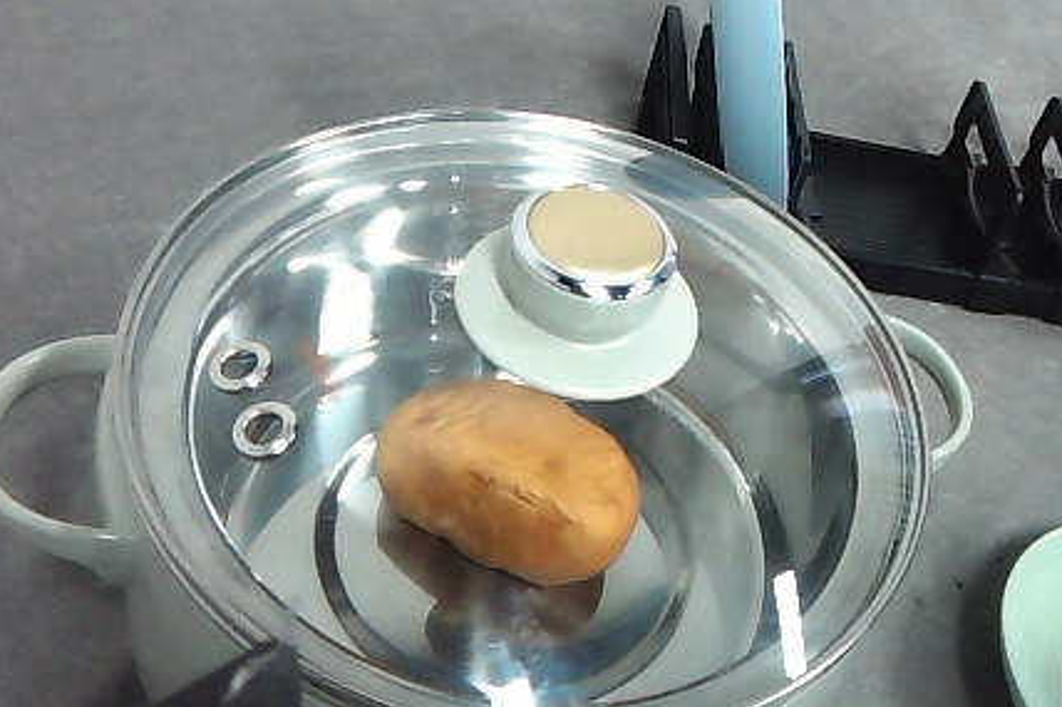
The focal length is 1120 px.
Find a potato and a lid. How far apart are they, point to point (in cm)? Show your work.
Potato: at (495, 467), depth ≈ 36.8 cm
Lid: at (296, 306), depth ≈ 37.0 cm
Difference across the image ≈ 8.4 cm
Depth difference = 37.0 - 36.8 = 0.2 cm
Total distance = √(difference across the image² + depth difference²) = √(8.4² + 0.2²) = 8.4 cm
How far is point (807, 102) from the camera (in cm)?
74.1
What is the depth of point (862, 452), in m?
0.379
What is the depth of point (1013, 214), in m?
0.599
